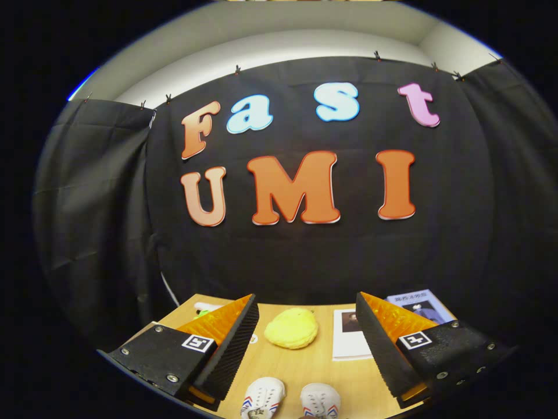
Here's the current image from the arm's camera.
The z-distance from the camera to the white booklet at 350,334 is 0.43 m.
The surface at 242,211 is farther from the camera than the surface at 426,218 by 0.25 m.
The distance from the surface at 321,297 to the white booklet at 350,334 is 0.29 m.
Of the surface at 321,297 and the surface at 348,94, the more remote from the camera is the surface at 321,297.
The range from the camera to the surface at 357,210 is 0.61 m.
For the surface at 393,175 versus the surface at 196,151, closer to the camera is the surface at 393,175.
